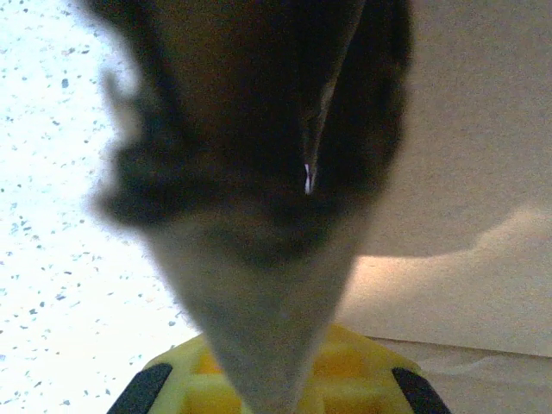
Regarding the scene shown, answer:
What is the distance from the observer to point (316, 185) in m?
0.146

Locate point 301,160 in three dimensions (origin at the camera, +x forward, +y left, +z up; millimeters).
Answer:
(140, -11, 19)

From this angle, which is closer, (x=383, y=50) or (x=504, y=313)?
(x=383, y=50)

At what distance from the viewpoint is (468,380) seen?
16.3 cm

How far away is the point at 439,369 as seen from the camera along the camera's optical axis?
16.3 cm

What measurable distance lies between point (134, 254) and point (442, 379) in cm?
16.4

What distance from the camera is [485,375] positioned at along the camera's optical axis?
0.164 metres

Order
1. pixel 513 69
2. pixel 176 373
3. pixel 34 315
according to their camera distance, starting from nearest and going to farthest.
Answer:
pixel 176 373 < pixel 513 69 < pixel 34 315

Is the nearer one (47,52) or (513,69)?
(513,69)

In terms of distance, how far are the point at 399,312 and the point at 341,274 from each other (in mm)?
36

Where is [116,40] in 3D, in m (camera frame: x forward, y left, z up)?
(0.185, 0.089, 0.092)

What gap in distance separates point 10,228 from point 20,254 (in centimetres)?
1.3

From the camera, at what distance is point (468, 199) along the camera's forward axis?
0.146 m

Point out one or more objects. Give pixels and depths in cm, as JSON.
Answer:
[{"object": "cardboard", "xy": [465, 129], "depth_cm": 13.8}]

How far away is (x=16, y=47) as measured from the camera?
0.570ft

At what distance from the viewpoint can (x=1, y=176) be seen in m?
0.161

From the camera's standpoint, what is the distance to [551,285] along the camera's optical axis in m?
0.155

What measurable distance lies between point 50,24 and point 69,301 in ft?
0.483
